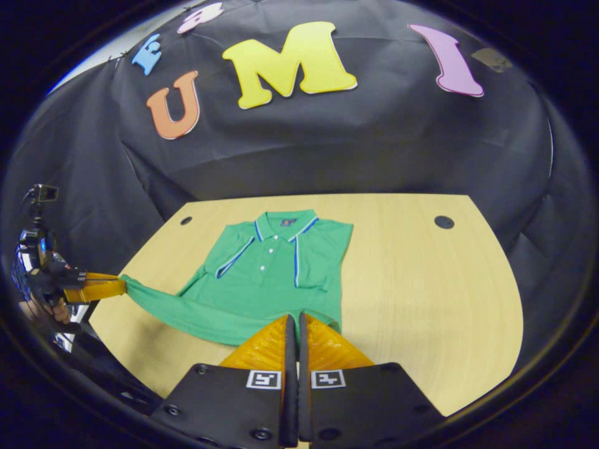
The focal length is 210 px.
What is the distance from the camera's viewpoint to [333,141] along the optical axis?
19.43 inches

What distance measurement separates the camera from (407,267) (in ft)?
1.106

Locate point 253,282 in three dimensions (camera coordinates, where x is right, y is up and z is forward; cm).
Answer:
(-9.4, -13.5, 38.4)

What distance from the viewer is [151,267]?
487 millimetres

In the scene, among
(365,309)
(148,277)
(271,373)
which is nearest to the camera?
(271,373)

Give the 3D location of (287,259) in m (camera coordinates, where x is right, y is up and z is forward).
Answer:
(-0.025, -0.086, 0.422)

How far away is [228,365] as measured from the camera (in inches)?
2.64

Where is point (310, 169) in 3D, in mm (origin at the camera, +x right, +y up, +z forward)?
(33, 185, 576)

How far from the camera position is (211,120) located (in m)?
0.527

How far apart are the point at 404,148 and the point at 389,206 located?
18.8cm

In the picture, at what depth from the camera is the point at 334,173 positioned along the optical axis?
564mm

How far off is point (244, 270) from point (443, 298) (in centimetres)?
40.4

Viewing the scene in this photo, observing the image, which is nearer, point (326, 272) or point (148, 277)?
point (326, 272)

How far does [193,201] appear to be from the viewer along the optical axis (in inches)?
31.50

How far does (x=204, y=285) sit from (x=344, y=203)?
443 millimetres

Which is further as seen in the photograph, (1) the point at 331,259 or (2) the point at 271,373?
(1) the point at 331,259

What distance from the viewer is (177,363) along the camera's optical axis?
0.759ft

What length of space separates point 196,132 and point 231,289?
59.8 cm

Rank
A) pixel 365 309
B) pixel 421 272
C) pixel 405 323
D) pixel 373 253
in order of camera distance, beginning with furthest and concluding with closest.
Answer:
pixel 373 253 → pixel 421 272 → pixel 365 309 → pixel 405 323

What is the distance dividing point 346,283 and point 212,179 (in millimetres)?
626

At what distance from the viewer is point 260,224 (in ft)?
1.776

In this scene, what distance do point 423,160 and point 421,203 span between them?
138mm

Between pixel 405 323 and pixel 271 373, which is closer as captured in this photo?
pixel 271 373
